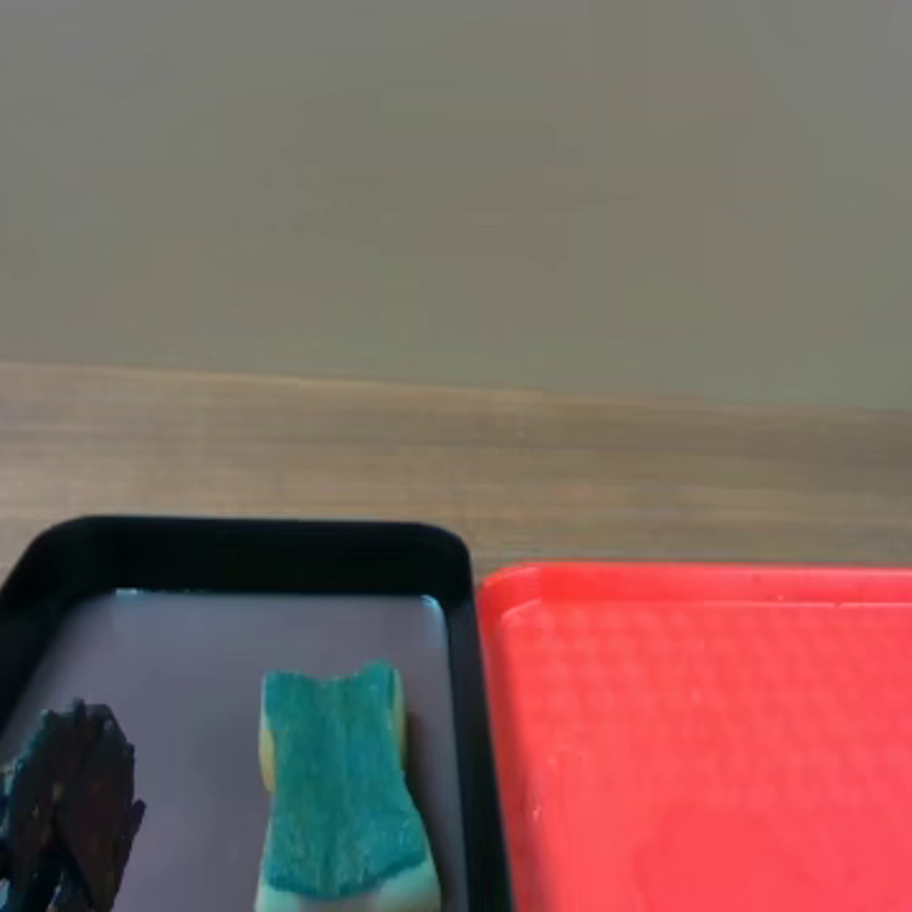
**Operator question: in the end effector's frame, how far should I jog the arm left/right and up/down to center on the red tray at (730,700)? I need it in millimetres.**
83 millimetres to the right / 188 millimetres down

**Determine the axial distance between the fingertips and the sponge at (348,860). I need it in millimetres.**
Around 100 millimetres

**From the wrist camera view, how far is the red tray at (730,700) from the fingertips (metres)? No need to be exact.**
Around 0.30 metres

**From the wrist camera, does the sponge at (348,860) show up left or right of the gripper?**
Left

